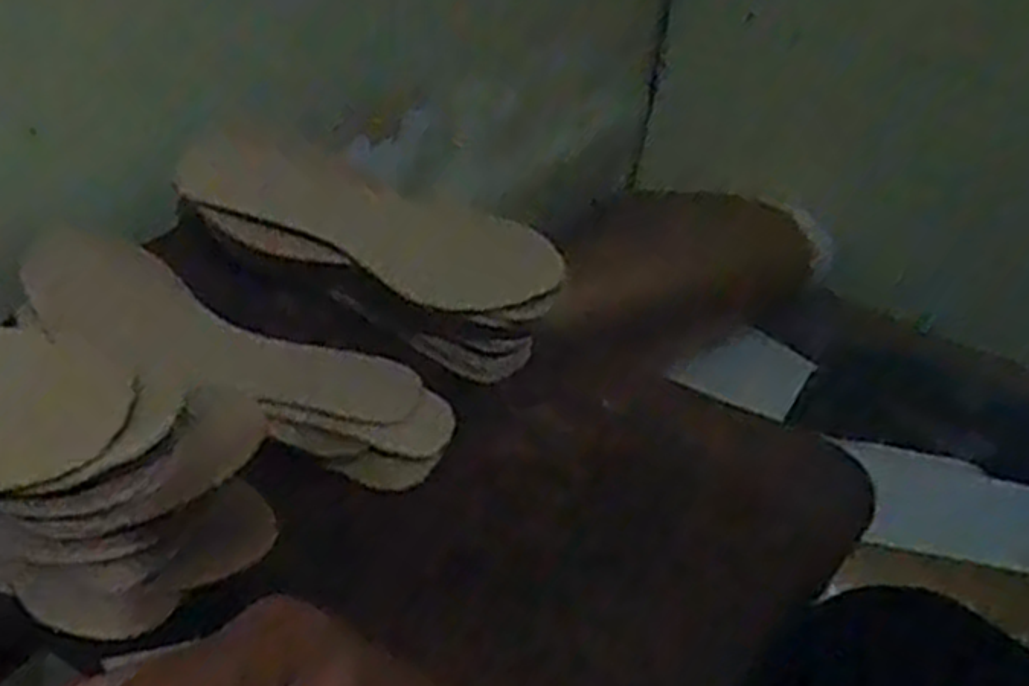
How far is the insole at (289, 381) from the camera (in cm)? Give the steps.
Opposite edges: (24, 258), (442, 452)
True size ≈ 24.0 cm
Size in the image = √((442 − 24)² + (452 − 258)²) = 461 px
Focal length ≈ 1110 px
Distance from the camera = focal length × true size / size in the image = 1110 × 24.0 / 461 = 57.8 cm
